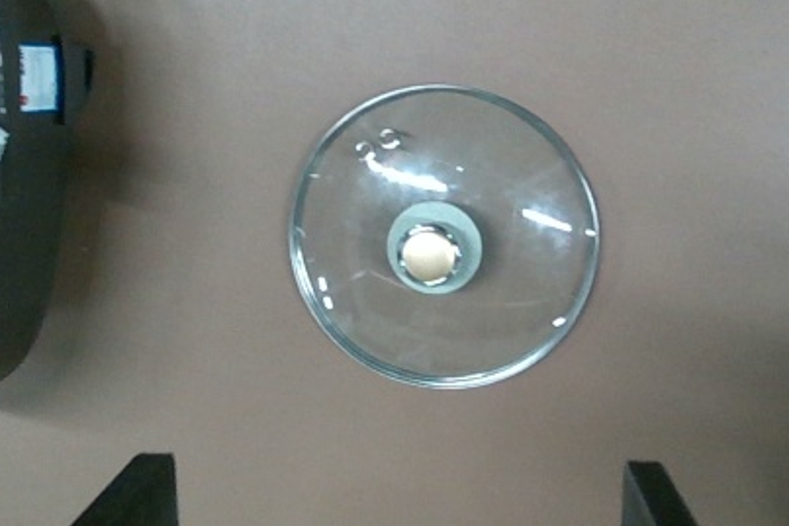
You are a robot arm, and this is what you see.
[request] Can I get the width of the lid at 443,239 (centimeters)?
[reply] 24 centimeters
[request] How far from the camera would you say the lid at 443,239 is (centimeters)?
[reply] 54 centimeters
